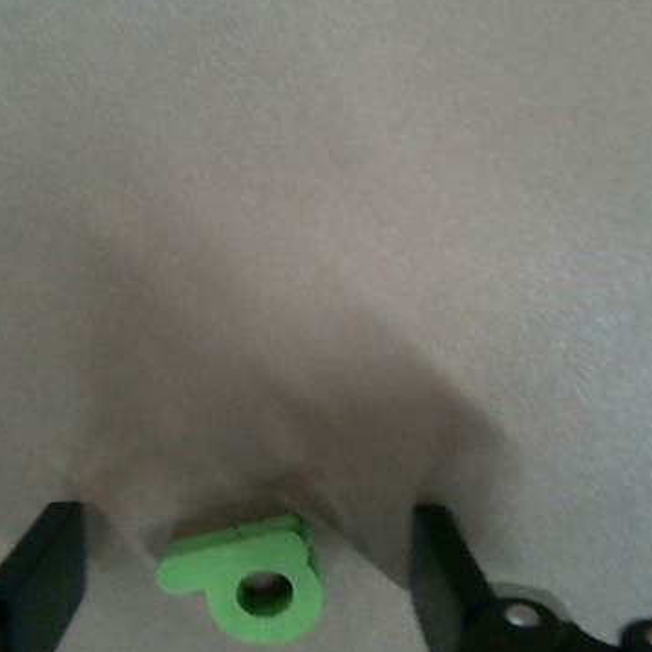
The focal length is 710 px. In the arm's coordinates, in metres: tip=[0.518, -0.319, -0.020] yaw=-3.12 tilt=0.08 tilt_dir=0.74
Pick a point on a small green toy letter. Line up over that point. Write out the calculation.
Small green toy letter: at (254, 572)
Going straight down, the gripper lands at: (246, 556)
Gap right in the image ≈ 0.004 m
Gap up in the image ≈ 0.007 m (measured in the arm's xy plane; from this camera angle, the point appears below the landing spot)
Image right, in the arm's axes = (cos(yaw), sin(yaw)) = (cos(-3.12), sin(-3.12)) = (-1.000, -0.022)
Image up, in the arm's axes = (-sin(yaw), cos(yaw)) = (0.022, -1.000)
Move = gap right × image right + gap up × image up = 0.004 × (-1.000, -0.022) + 0.007 × (0.022, -1.000) = (-0.004, -0.007) m
New position = tip + move = (0.518, -0.319) + (-0.004, -0.007) = (0.514, -0.326) m
Distance to move = √((-0.004)² + (-0.007)²) = 0.008 m
Lined up to begin with (within 0.02 m)? 0.008 < 0.02, so yes
